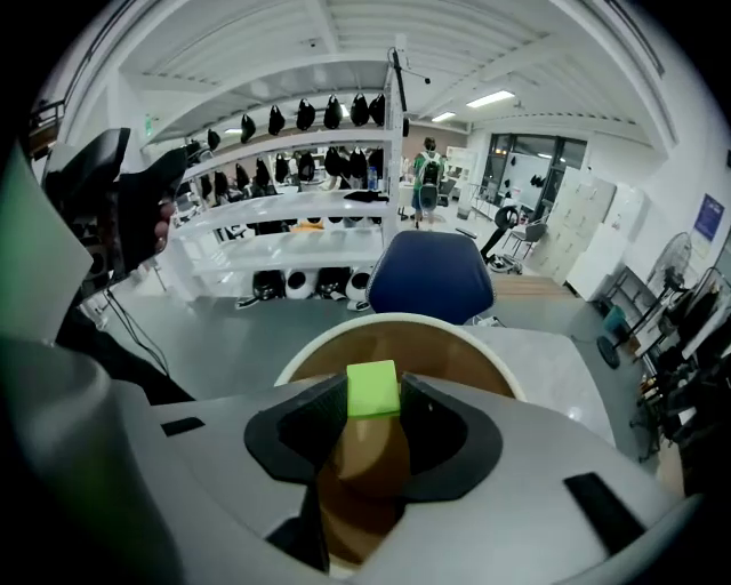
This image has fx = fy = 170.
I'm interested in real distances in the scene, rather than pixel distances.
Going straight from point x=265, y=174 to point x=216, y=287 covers 1.3 metres.
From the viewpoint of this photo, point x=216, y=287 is 1.5 metres away.
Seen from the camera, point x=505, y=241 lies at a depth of 3.0 metres.
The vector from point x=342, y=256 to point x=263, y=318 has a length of 0.8 metres.
